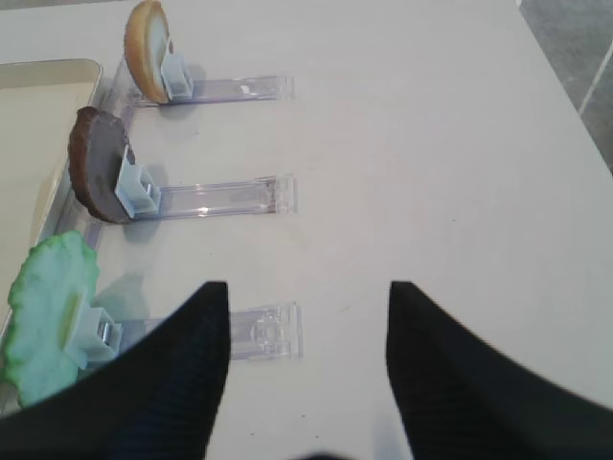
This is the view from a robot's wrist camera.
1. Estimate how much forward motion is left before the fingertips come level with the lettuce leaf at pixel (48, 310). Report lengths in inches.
4.9 in ahead.
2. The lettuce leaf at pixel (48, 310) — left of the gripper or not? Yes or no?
Yes
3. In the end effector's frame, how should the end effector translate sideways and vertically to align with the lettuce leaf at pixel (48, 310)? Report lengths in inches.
It's 5.8 in left and 3.2 in down in the gripper's frame.
